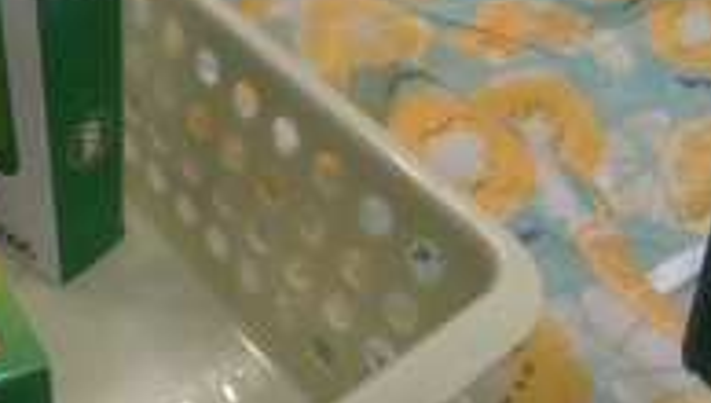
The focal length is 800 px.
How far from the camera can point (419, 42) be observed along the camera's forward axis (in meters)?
0.30

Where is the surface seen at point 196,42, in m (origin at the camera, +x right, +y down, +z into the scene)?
(-0.040, -0.039, 0.196)

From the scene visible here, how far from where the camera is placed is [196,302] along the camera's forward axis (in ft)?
0.74

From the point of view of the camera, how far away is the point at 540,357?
20.3 centimetres

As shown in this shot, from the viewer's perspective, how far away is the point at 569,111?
0.30 meters

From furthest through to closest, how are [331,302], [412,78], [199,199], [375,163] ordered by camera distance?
[412,78] → [199,199] → [331,302] → [375,163]

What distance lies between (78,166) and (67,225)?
0.02 meters

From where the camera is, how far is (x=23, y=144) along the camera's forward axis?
185 mm

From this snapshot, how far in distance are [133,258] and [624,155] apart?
17.8 cm

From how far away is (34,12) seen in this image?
159 mm

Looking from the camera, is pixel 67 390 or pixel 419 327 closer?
pixel 419 327

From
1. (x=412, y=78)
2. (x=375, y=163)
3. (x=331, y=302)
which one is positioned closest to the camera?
(x=375, y=163)

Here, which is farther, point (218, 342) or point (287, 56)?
point (218, 342)

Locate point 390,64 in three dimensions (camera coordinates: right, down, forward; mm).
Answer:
(11, -47, 287)

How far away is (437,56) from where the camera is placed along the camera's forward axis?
0.966 ft

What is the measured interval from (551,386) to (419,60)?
134mm

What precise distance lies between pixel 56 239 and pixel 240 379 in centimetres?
6.2

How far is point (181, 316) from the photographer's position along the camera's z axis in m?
0.22

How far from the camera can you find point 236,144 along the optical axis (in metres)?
0.20

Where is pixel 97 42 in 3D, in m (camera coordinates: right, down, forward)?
(-0.059, -0.036, 0.180)

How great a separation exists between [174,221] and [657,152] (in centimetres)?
17.9

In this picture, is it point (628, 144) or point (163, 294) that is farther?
point (628, 144)

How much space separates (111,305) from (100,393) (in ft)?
0.09
